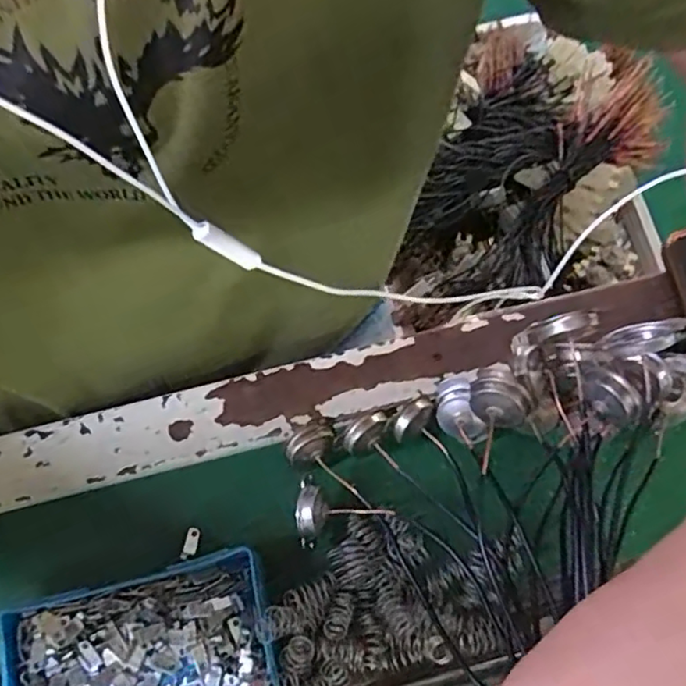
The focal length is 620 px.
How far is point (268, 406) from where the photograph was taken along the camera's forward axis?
12.68 inches

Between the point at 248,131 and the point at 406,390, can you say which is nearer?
the point at 248,131

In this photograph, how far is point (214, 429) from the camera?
31.8 centimetres

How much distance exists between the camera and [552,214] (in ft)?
2.472

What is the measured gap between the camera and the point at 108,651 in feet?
0.875

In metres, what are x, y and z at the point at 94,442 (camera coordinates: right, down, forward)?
(-0.126, 0.054, 0.318)

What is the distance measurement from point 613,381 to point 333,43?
0.163 metres

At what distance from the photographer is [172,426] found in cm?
32.0

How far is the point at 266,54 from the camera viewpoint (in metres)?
0.232

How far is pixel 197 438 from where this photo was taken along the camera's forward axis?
0.316 meters

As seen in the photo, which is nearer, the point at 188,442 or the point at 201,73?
the point at 201,73

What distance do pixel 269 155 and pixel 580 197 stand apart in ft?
2.101

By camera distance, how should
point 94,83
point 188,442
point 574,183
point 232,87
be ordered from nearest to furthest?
point 94,83, point 232,87, point 188,442, point 574,183

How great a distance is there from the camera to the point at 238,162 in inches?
10.30

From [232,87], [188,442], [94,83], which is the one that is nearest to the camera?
[94,83]

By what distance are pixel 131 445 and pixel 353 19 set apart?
0.707ft

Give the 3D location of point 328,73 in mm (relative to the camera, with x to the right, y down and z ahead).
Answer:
(-4, -94, 243)

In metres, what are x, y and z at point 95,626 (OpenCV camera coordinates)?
(-0.112, 0.131, 0.269)

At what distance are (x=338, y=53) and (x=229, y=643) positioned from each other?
244mm

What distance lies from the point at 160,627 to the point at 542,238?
0.628 meters

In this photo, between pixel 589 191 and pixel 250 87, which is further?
pixel 589 191

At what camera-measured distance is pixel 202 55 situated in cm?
21.5

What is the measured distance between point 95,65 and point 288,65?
0.065m
